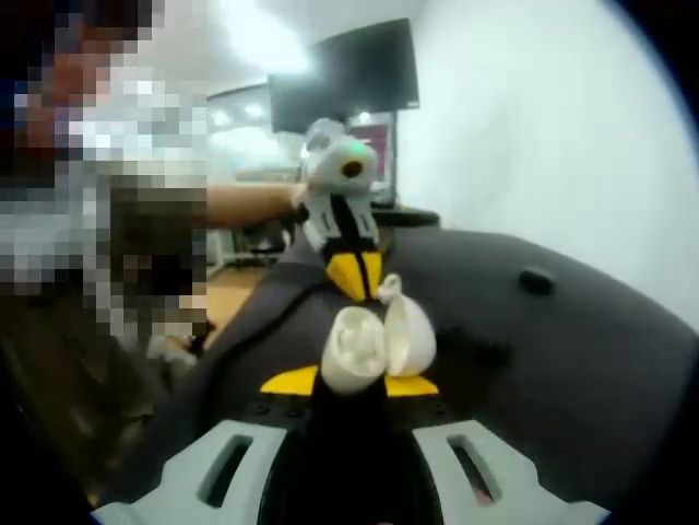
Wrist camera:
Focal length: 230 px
Q: Next, the distance between the spot at (410, 405) and the spot at (499, 170).
Options: 47 centimeters | 67 centimeters | 93 centimeters | 131 centimeters
A: 93 centimeters
Q: So how far away from us is the spot at (304, 371) in this picture?
Options: 16 centimeters | 37 centimeters | 10 centimeters | 24 centimeters
A: 10 centimeters
Q: Estimate depth: the spot at (410, 405).
Options: 15 centimeters | 7 centimeters
A: 7 centimeters
Q: Estimate the distance from the camera to the spot at (340, 220).
Options: 27 centimeters | 8 centimeters | 12 centimeters | 18 centimeters
A: 27 centimeters
Q: Tell me the distance from the camera to the spot at (250, 104).
Options: 211 centimeters | 419 centimeters
A: 211 centimeters
Q: Estimate the true distance between the spot at (255, 107) and the spot at (250, 104).
Options: 34 centimeters | 8 centimeters | 17 centimeters
A: 8 centimeters
Q: Estimate how far from the lens the spot at (499, 170) is.
Options: 32 centimeters | 152 centimeters | 330 centimeters | 70 centimeters
A: 70 centimeters
